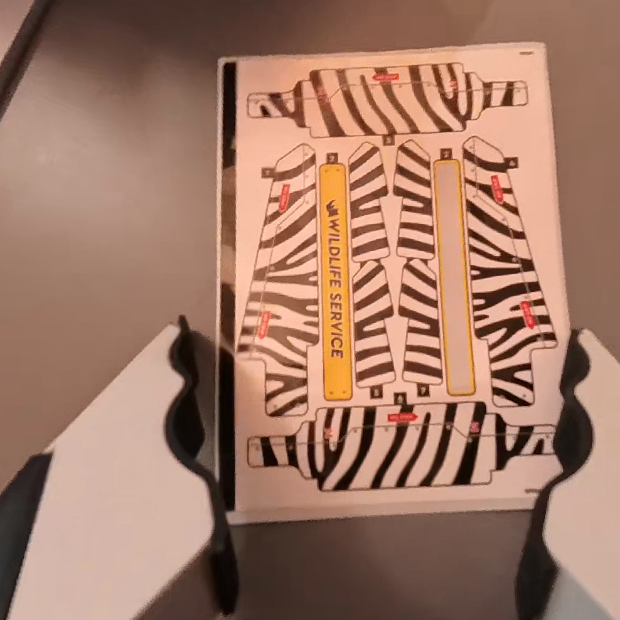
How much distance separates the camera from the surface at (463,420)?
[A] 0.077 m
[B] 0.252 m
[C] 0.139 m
[C]
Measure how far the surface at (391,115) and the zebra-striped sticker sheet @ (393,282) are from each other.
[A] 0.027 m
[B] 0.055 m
[B]
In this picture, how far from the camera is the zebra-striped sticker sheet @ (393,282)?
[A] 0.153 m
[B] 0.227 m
[A]
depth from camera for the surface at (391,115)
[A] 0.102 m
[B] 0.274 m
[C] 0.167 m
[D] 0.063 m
[C]
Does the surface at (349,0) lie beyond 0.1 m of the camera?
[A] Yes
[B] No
[A]
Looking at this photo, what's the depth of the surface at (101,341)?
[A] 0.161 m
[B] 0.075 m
[A]
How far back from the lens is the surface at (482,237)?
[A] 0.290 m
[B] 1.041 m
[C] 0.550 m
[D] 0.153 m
[D]
